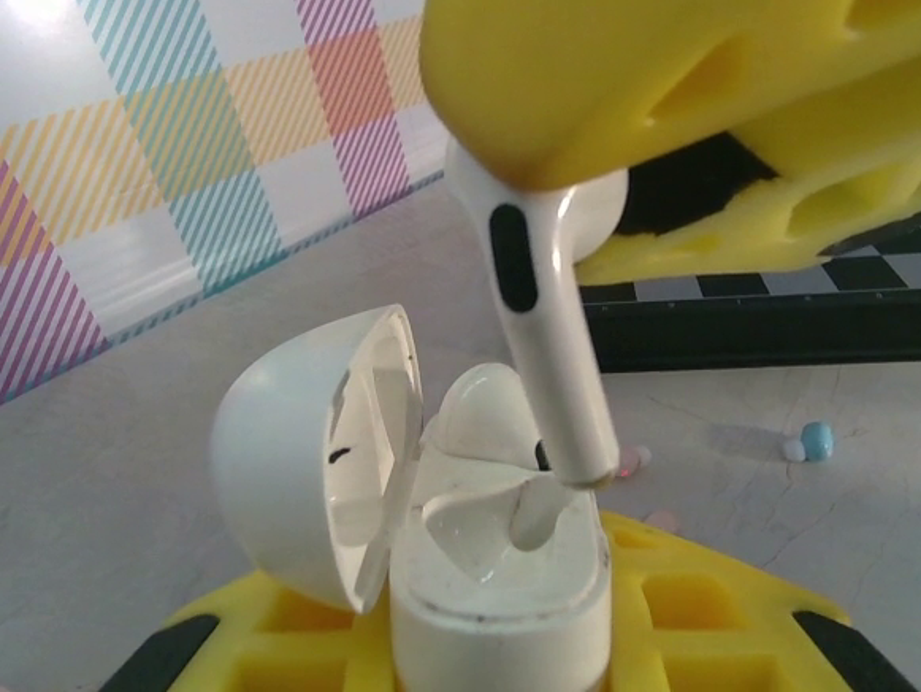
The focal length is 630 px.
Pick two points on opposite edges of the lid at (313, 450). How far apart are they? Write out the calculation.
Real size: about 2.8 cm
Edges: (288, 586), (337, 322)
Size in pixels = sqrt((337 - 288)^2 + (586 - 322)^2) = 269 px
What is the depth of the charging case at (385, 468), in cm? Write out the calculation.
Real size: about 4.2 cm
Edges: (257, 362), (609, 654)
Size in pixels = sqrt((609 - 257)^2 + (654 - 362)^2) = 457 px
Distance from the camera = focal length * real size / size in pixels = 630 * 4.2 / 457 = 5.8 cm
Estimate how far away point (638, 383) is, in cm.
38.2
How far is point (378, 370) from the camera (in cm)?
7.4
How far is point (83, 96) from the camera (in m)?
0.454
